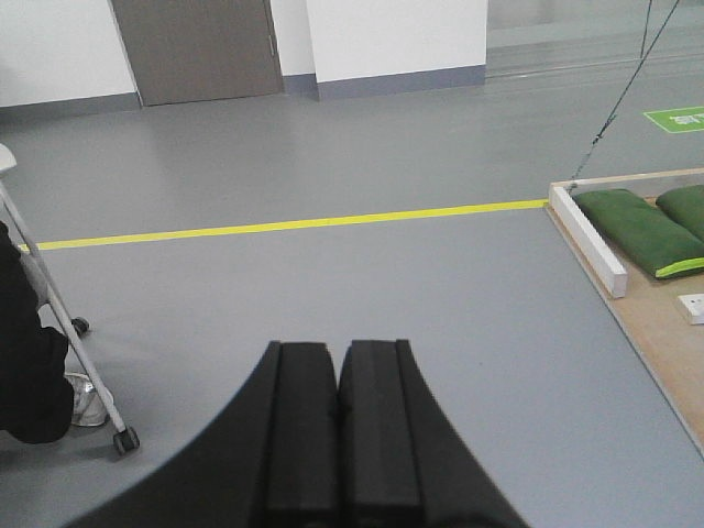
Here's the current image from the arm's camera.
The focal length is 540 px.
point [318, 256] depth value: 179.7 centimeters
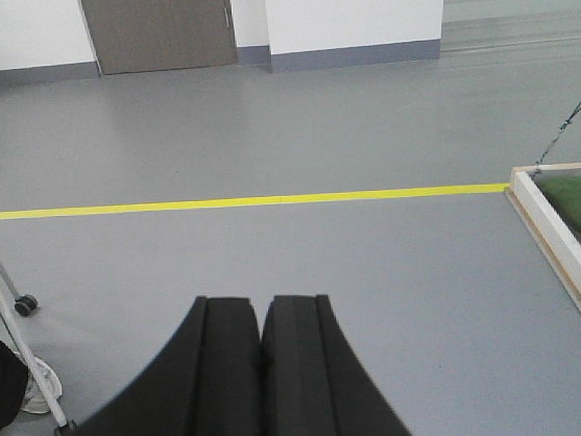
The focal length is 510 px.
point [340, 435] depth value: 8.8 centimeters
